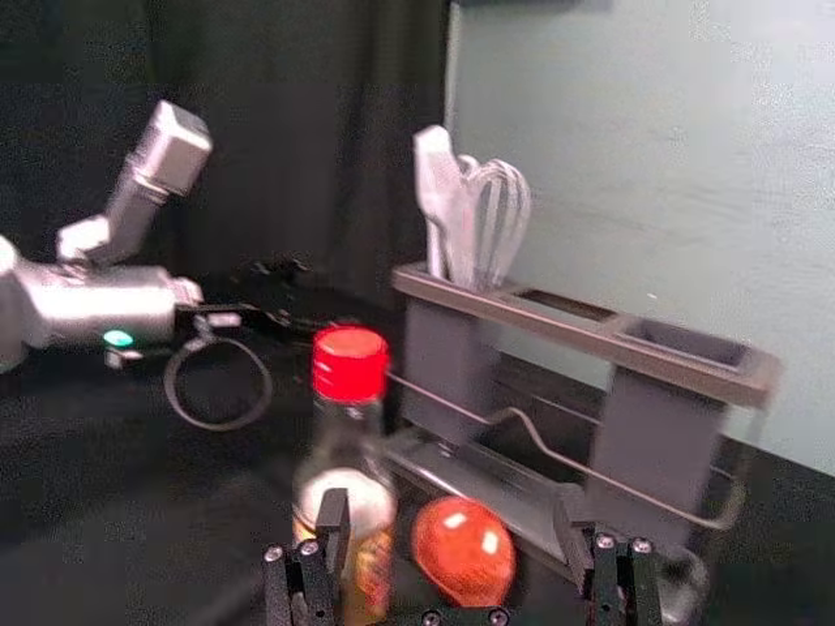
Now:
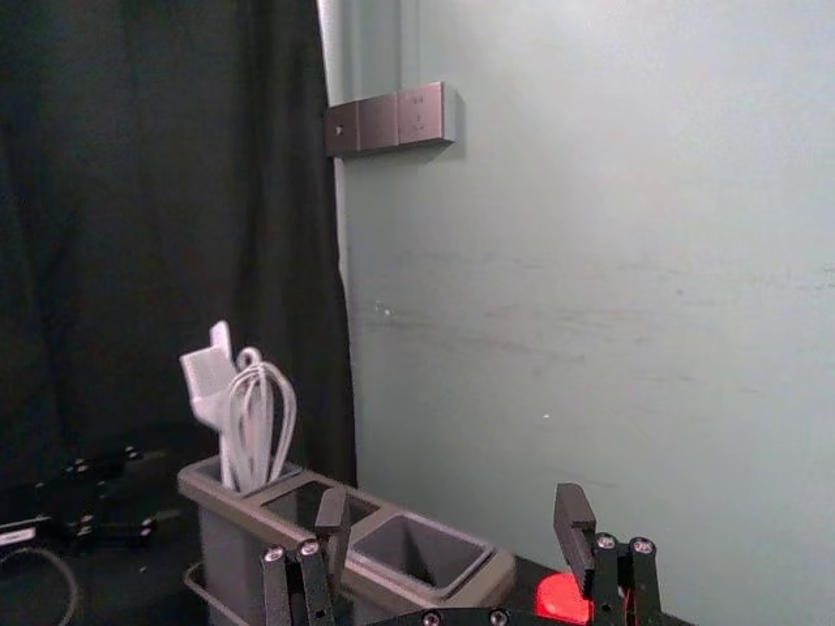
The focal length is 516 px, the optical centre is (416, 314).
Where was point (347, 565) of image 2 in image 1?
[625, 345]
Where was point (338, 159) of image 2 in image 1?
[456, 5]
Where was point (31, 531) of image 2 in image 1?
[238, 318]
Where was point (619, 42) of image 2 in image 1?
out of view
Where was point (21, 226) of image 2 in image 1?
[146, 38]
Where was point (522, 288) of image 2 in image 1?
[648, 161]
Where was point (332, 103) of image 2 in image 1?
out of view
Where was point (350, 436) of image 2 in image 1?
hidden
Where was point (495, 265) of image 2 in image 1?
[622, 134]
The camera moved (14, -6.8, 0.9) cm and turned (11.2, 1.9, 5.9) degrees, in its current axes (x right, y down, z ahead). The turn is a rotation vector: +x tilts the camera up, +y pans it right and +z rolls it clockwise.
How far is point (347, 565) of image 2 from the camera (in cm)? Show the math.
Match in image 1: (625, 345)
Lens distortion: small
With the camera's turn undone = (625, 345) rotated by (-11.2, -1.9, -5.9) degrees = (618, 426)
Shift in x = 618 - 347 = 271 px
Pixels from centre = 618 - 416 = 202 px
Depth = (focal length × move right - pixels from centre × move ahead) / shift = (516 × 14 - 202 × 0.9) / 271 = (7224 - 181.8) / 271 = 7042.2 / 271 = 26.0 cm
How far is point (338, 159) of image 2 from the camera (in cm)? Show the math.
Match in image 1: (456, 5)
Lens distortion: small
With the camera's turn undone = (456, 5) rotated by (-11.2, -1.9, -5.9) degrees = (412, 128)
Shift in x = 412 - 338 = 74 px
Pixels from centre = 412 - 416 = -4 px
Depth = (focal length × move right - pixels from centre × move ahead) / shift = (516 × 14 - (-4) × 0.9) / 74 = (7224 - (-3.6)) / 74 = 7227.6 / 74 = 97.7 cm
